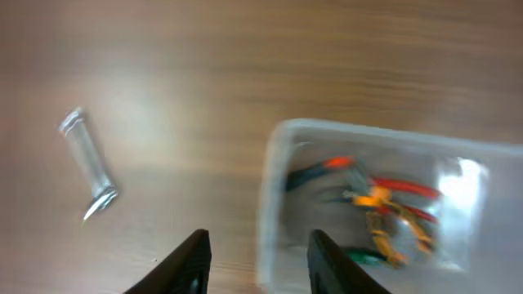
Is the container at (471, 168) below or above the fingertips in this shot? Above.
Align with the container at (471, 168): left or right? Right.
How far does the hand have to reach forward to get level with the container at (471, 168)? 0.250 metres.
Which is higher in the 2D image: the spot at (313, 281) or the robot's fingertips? The robot's fingertips.
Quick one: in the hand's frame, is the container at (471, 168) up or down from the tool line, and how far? 0.117 metres down.
